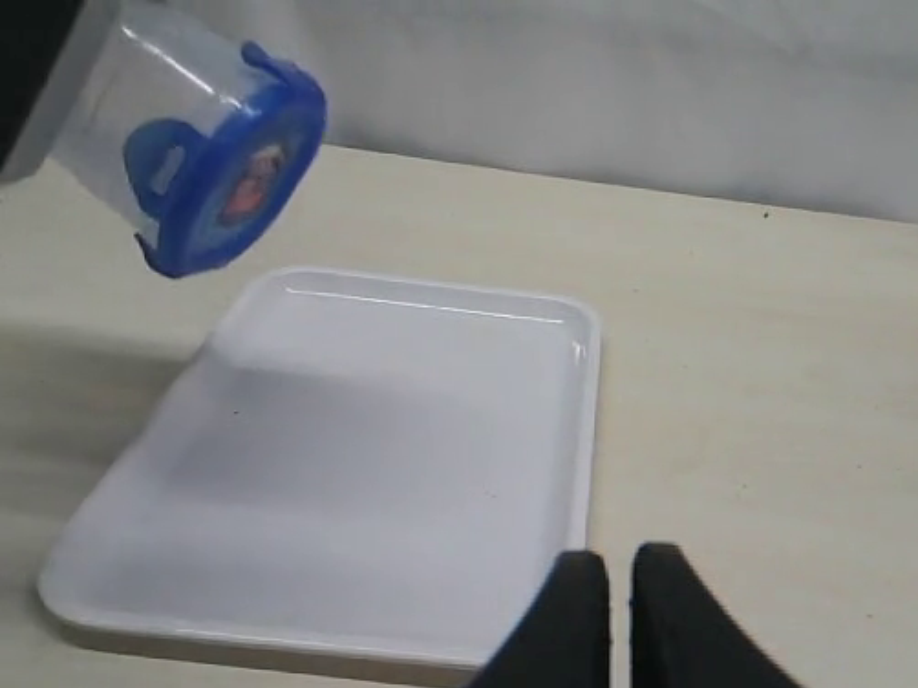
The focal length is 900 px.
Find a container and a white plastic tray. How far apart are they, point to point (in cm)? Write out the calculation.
Container: at (192, 132), depth ~ 25.6 cm
White plastic tray: at (355, 483), depth ~ 39.4 cm
Difference in the image plane ~ 11.2 cm
Depth difference = 39.4 - 25.6 = 13.8 cm
Straight-line distance = sqrt(difference in the image plane**2 + depth difference**2) = sqrt(11.2**2 + 13.8**2) = 17.8 cm
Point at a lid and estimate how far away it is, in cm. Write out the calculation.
Position in the image: (213, 191)
Opposite edges: (153, 219), (321, 88)
Span in the image = sqrt((321 - 153)**2 + (219 - 88)**2) = 213 px
Physical span ~ 6.2 cm
Depth = focal length * physical span / span in the image = 900 * 6.2 / 213 = 26.2 cm
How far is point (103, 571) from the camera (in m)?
0.338
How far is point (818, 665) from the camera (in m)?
0.343
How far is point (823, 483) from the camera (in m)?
0.432
